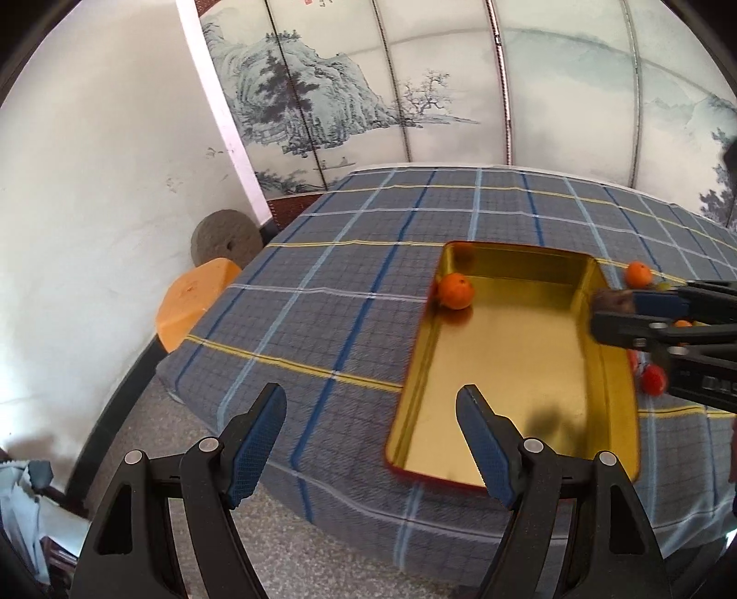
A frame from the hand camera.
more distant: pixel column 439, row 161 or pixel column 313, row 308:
Pixel column 439, row 161
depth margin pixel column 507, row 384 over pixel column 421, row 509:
5.0 cm
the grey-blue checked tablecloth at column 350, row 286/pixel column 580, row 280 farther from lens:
The grey-blue checked tablecloth at column 350, row 286
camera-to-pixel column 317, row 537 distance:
61.8 cm
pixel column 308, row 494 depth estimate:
20.4 cm
